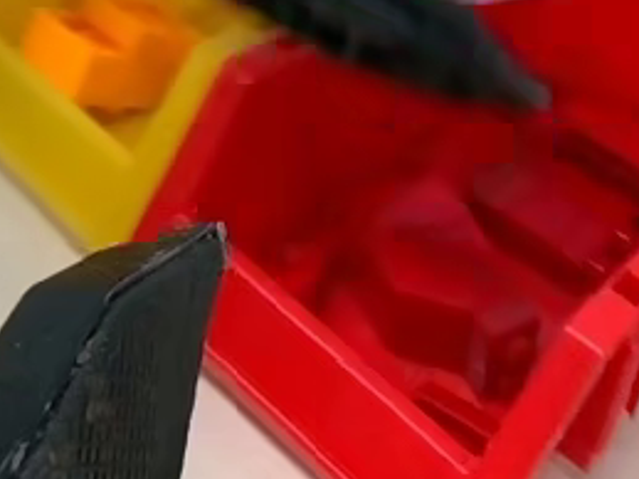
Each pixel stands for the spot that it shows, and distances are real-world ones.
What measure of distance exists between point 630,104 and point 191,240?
0.231 metres

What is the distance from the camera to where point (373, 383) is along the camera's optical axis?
0.687ft

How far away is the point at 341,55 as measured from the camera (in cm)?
19.9

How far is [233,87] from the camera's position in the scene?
0.224m

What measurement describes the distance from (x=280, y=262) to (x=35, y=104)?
80 millimetres

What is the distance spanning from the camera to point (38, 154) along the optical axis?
0.905 ft

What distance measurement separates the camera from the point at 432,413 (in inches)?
9.53

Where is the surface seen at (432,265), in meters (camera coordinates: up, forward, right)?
(-0.007, 0.260, 0.031)

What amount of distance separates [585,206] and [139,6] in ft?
0.519

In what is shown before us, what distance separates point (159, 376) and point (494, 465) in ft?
0.404

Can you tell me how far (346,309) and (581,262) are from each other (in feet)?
0.215

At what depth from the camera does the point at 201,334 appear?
0.329ft

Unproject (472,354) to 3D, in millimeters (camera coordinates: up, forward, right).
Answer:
(-29, 247, 40)

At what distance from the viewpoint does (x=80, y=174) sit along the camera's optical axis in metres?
0.263

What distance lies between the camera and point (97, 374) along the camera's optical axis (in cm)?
7.5

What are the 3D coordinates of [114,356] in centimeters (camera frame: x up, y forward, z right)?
(-0.9, 7.8, -1.5)

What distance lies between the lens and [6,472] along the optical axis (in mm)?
65
